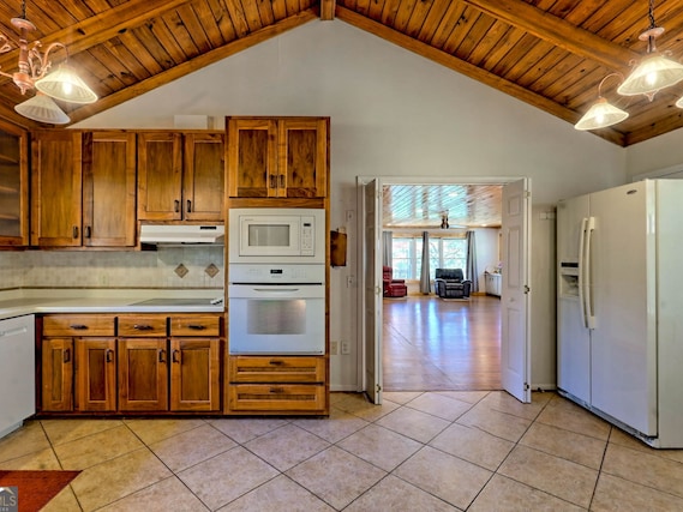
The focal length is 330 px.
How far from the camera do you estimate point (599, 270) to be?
2.77 metres

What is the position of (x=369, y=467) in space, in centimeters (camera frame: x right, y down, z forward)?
(17, 132, 207)

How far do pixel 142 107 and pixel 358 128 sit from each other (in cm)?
211

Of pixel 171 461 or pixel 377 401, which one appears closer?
pixel 171 461

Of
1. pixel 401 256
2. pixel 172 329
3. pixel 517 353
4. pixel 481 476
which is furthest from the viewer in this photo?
pixel 401 256

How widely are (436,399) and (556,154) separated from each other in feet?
8.78

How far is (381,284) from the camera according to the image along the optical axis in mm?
2989

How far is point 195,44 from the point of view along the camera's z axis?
116 inches

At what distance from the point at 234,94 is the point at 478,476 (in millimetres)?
3642

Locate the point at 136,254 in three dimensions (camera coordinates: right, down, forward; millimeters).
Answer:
(-1973, -11, 3059)

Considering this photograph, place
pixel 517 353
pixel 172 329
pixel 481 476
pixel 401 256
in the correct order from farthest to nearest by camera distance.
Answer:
1. pixel 401 256
2. pixel 517 353
3. pixel 172 329
4. pixel 481 476

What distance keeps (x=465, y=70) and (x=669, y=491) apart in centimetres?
345

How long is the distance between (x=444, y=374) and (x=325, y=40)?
3.74 meters

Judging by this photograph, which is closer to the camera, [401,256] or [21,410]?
[21,410]

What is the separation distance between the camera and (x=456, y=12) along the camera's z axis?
277cm

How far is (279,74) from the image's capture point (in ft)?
10.5

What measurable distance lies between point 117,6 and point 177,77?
31.5 inches

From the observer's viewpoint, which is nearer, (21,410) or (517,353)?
(21,410)

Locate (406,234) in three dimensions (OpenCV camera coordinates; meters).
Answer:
(2.30, -0.78, 11.95)

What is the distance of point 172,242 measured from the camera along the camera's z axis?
2.79 m

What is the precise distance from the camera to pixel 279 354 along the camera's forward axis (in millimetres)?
2606

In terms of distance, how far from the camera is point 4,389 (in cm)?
216

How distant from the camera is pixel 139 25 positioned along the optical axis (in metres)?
2.49
